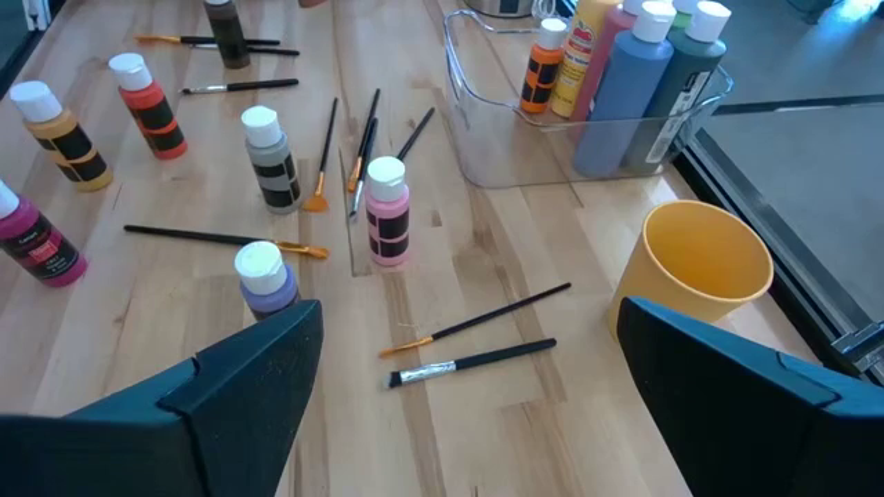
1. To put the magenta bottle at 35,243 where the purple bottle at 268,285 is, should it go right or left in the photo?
Right.
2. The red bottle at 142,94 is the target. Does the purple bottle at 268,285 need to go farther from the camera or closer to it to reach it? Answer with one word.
Farther.
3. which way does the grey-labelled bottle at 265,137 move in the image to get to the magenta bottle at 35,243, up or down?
Down.
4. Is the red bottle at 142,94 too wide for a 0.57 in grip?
Yes.
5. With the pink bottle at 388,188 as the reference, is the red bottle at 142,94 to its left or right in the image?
Left.
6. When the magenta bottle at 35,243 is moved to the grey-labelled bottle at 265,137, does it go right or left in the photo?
Right.
